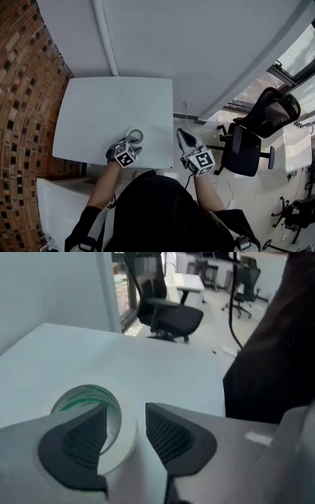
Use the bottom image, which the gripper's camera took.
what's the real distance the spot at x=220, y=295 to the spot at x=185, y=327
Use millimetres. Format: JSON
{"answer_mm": 3254}
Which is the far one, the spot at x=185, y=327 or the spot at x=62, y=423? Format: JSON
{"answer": "spot at x=185, y=327"}
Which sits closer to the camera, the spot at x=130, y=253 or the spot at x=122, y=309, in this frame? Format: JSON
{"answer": "spot at x=130, y=253"}
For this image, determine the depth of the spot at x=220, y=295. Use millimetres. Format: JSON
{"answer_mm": 2827}
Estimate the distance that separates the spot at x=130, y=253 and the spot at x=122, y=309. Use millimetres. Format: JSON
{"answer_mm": 1068}
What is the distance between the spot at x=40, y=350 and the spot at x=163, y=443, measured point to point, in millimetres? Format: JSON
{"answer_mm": 327}
